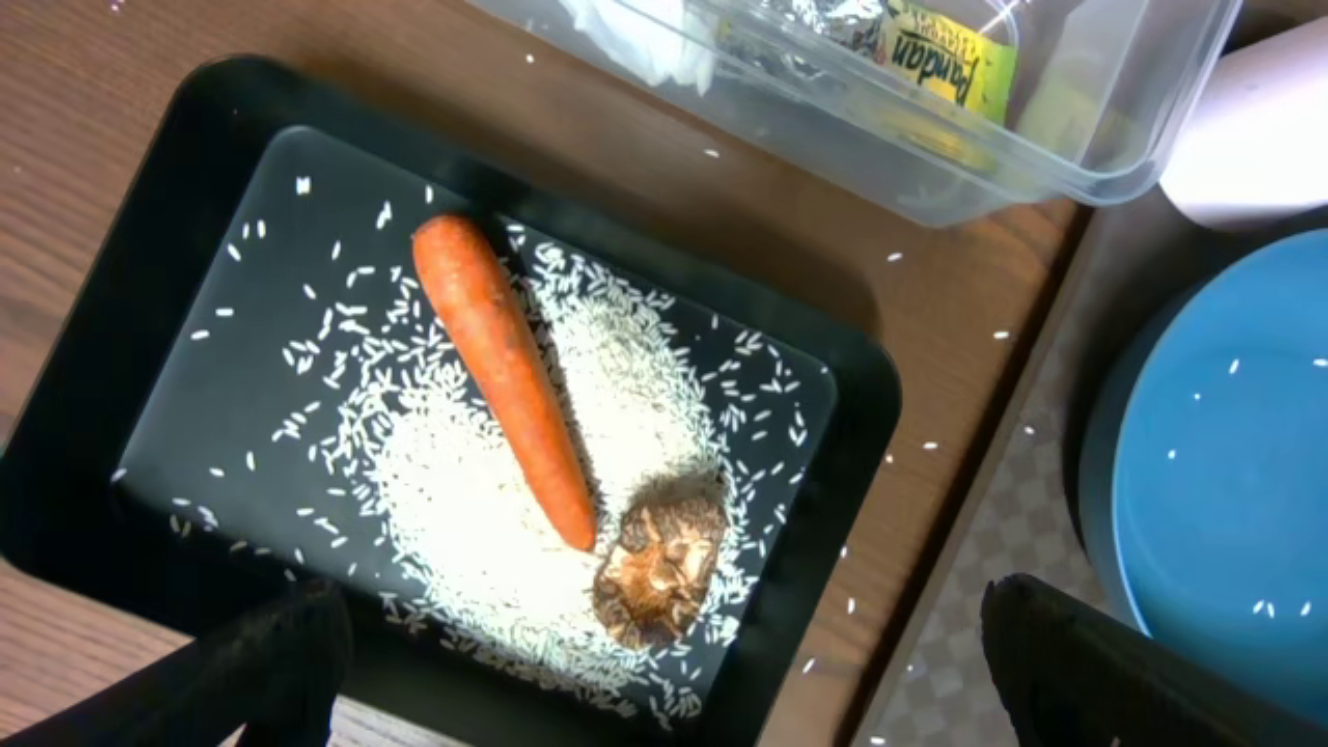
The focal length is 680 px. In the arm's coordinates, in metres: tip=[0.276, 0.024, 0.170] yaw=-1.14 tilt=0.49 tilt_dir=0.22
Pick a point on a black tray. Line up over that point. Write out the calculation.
Black tray: at (260, 127)
Spot straight below the gripper: (616, 467)
Error right in the picture ≈ -0.138 m
Error up in the picture ≈ 0.129 m
Picture right, in the arm's axes = (cos(yaw), sin(yaw)) = (cos(-1.14), sin(-1.14)) = (0.418, -0.909)
Picture up, in the arm's axes = (-sin(yaw), cos(yaw)) = (0.909, 0.418)
Move = error right * picture right + error up * picture up = -0.138 * (0.418, -0.909) + 0.129 * (0.909, 0.418) = (0.060, 0.179) m
New position = tip + move = (0.276, 0.024) + (0.060, 0.179) = (0.336, 0.203) m
Distance to move = sqrt(0.060^2 + 0.179^2) = 0.189 m
Lined up to begin with (within 0.02 m)? 0.189 >= 0.02, so no
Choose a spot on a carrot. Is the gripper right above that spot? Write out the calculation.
Carrot: at (459, 268)
Spot straight below the gripper: (616, 467)
Error right in the picture ≈ -0.058 m
Error up in the picture ≈ 0.074 m
Picture right, in the arm's axes = (cos(yaw), sin(yaw)) = (cos(-1.14), sin(-1.14)) = (0.418, -0.909)
Picture up, in the arm's axes = (-sin(yaw), cos(yaw)) = (0.909, 0.418)
Move = error right * picture right + error up * picture up = -0.058 * (0.418, -0.909) + 0.074 * (0.909, 0.418) = (0.043, 0.084) m
New position = tip + move = (0.276, 0.024) + (0.043, 0.084) = (0.319, 0.108) m
Distance to move = sqrt(0.043^2 + 0.084^2) = 0.094 m
Lined up (within 0.02 m)? 0.094 >= 0.02, so no
